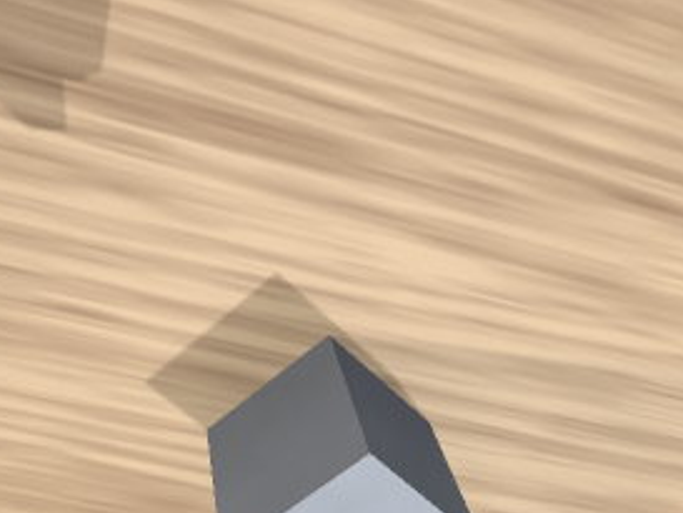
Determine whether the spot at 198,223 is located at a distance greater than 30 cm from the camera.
nope
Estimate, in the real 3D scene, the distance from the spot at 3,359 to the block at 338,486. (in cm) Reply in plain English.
Straight line: 8.8 cm.
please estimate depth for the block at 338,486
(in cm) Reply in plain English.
Estimated at 19.0 cm.
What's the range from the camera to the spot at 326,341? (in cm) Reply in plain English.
The camera is 22.2 cm from the spot at 326,341.
